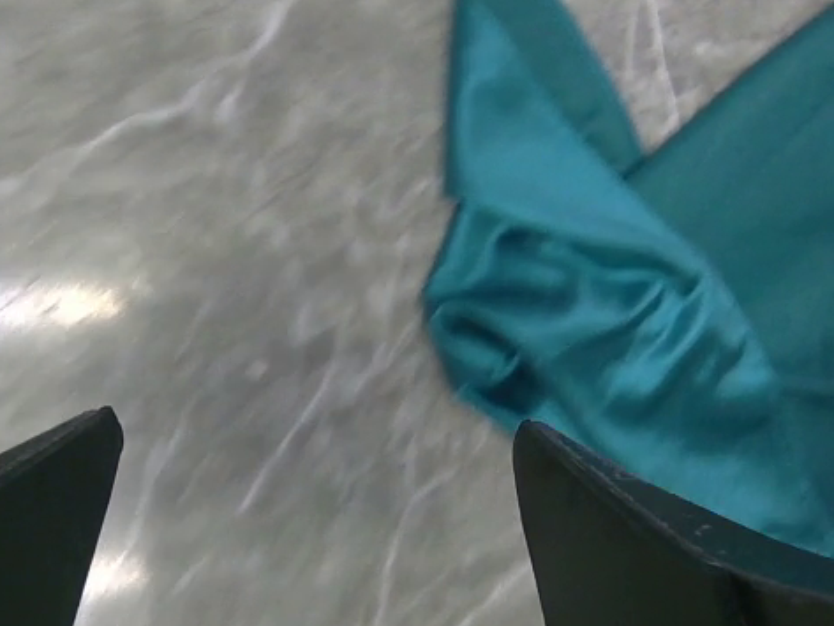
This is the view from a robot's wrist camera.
Query: how far left or right do the fingers have to go to be in line with the cloth at pixel (667, 305)
Result: Right: 163 millimeters.
Query: Along the gripper's forward direction, how far do the fingertips have left to the cloth at pixel (667, 305)?
Result: Approximately 151 millimeters.
